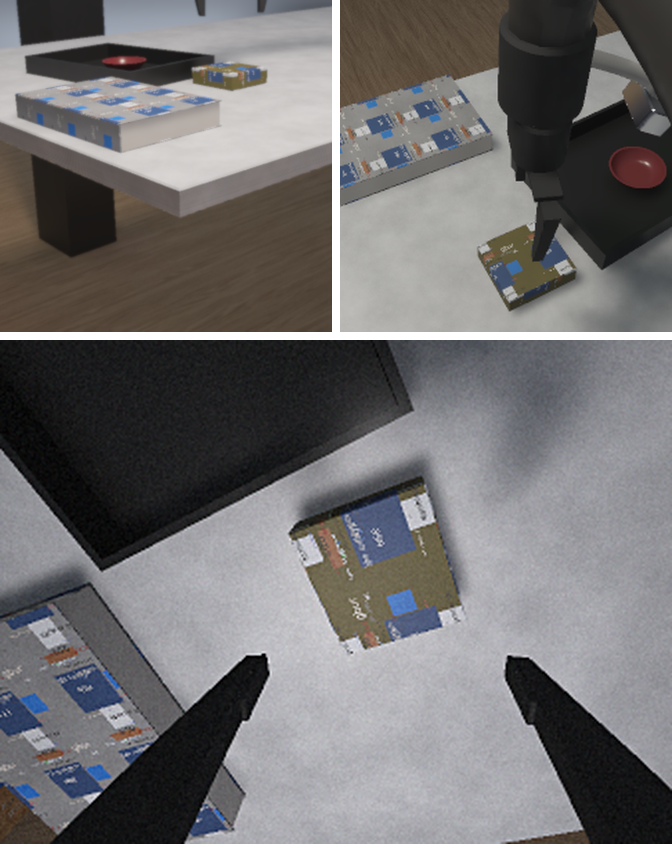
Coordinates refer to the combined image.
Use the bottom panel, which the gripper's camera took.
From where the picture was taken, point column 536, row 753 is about 12 inches away.
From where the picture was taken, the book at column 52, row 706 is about 12 inches away.
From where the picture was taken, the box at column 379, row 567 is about 9 inches away.
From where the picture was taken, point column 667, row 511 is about 8 inches away.
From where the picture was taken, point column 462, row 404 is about 8 inches away.
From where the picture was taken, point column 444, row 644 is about 11 inches away.
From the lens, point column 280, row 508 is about 10 inches away.
